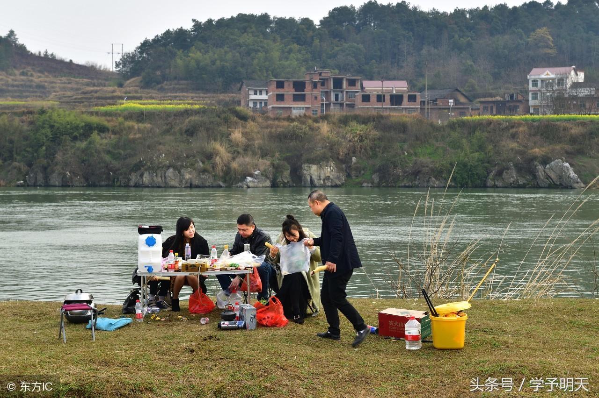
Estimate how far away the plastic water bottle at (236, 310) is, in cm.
712.7
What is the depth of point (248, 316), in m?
6.820
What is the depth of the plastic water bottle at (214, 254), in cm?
756.6
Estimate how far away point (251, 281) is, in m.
7.613
